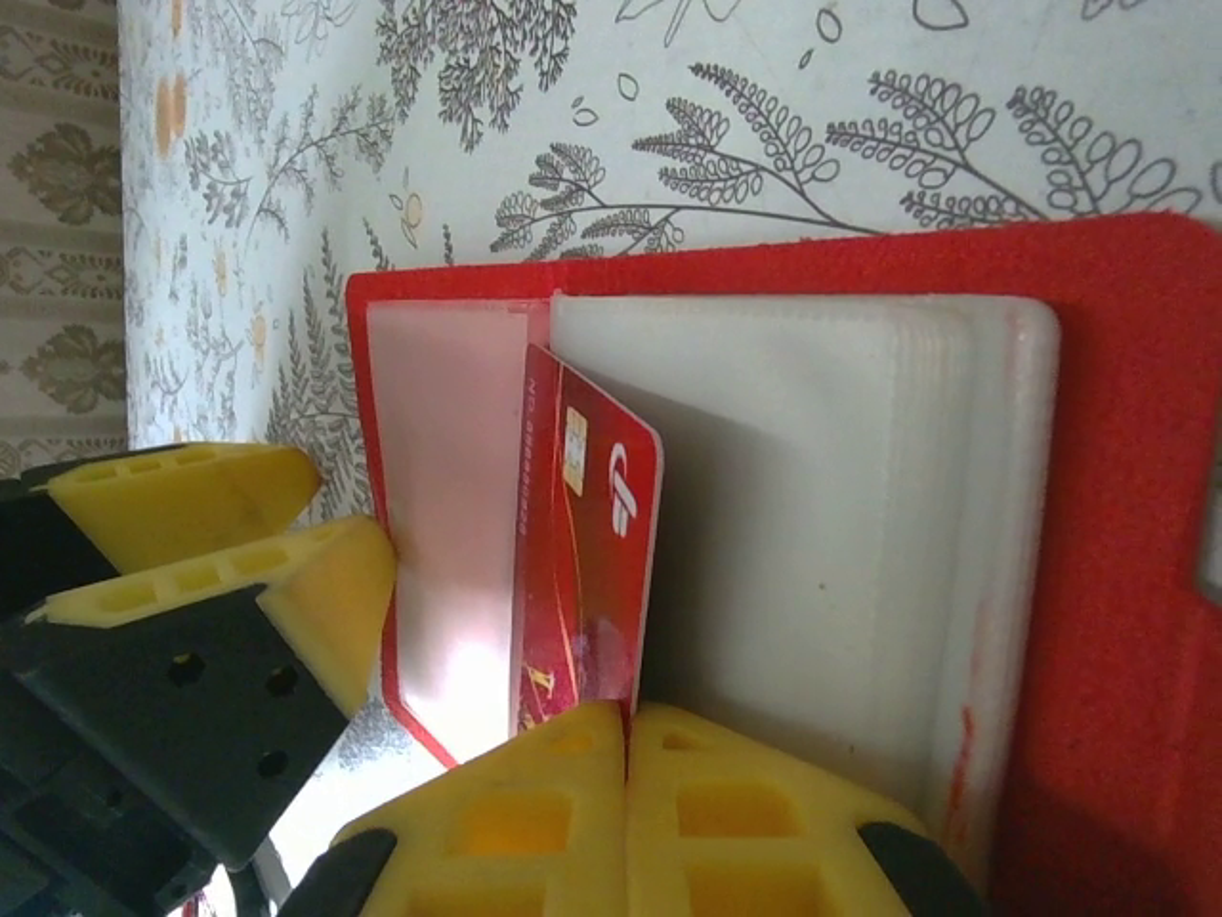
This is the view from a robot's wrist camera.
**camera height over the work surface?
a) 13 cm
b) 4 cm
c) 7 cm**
c) 7 cm

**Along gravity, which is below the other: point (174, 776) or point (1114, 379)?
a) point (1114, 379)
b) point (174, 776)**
a) point (1114, 379)

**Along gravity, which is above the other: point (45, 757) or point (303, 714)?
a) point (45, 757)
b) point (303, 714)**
a) point (45, 757)

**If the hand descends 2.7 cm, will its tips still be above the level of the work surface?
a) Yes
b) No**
b) No

